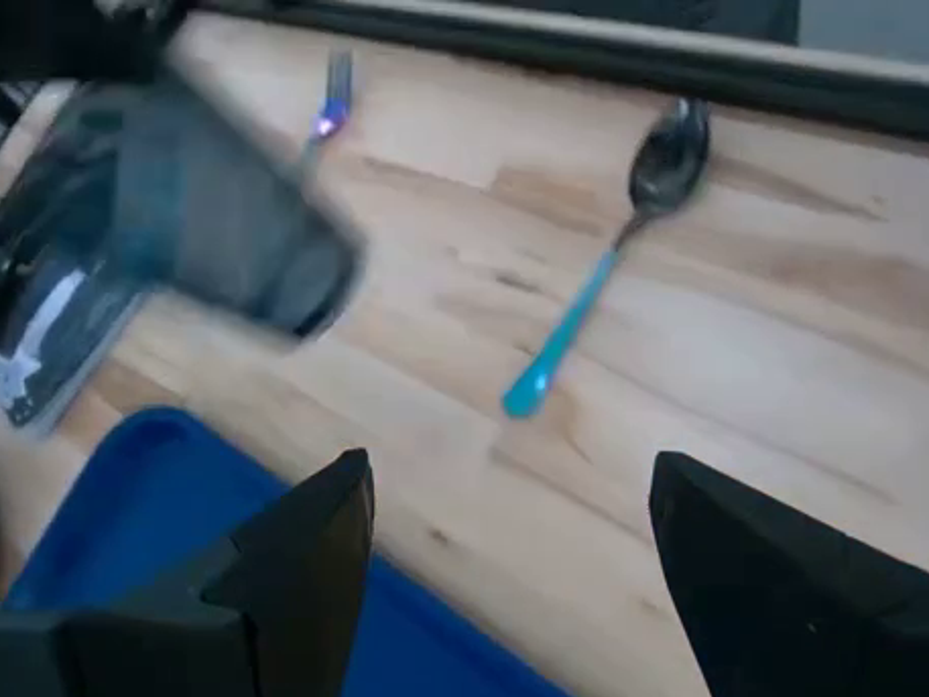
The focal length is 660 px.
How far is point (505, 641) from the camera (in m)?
0.343
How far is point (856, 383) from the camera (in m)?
0.315
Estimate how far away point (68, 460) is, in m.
0.528
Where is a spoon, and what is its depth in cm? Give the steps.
Pixel: (671, 161)
Opposite edges: (531, 416), (703, 102)
Size in pixels = sqrt((703 - 531)^2 + (416 - 102)^2) = 358 px
Physical size: about 20.2 cm
Distance = focal length * physical size / size in pixels = 660 * 20.2 / 358 = 37.2 cm
